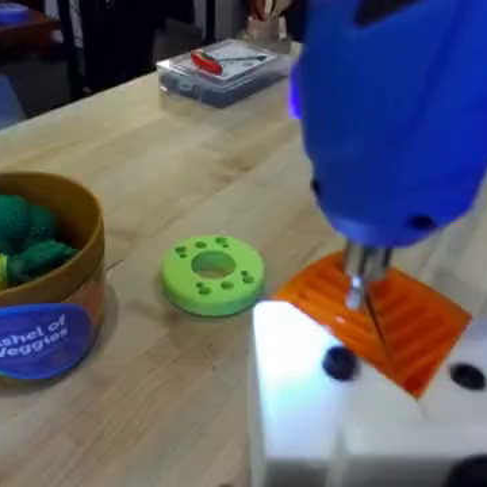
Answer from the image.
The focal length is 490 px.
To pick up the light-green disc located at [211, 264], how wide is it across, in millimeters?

approx. 84 millimeters

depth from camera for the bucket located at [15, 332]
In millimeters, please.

approx. 288 millimeters

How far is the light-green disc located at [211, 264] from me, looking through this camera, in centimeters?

approx. 43.7 centimeters

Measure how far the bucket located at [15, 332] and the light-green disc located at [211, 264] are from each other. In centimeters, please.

approx. 18.8 centimeters

